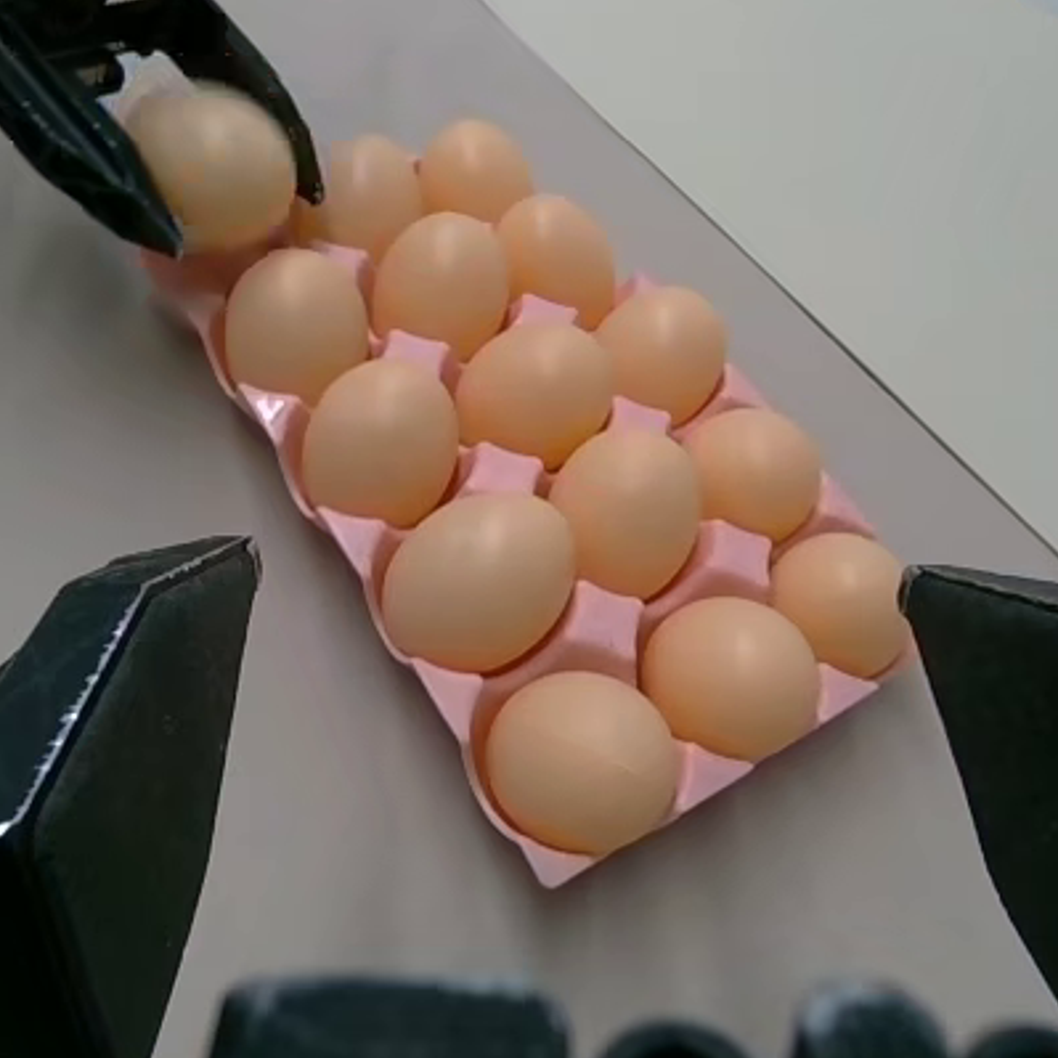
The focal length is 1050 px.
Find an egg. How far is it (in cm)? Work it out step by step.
Pixel: (478, 582)
Opposite edges: (383, 583), (571, 583)
Size in the image = 571 − 383 = 188 px
Real size ≈ 4.3 cm
Depth = focal length × real size / size in the image = 1050 × 4.3 / 188 = 24.0 cm
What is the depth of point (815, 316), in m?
0.39
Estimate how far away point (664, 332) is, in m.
0.30
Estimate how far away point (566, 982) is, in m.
0.22
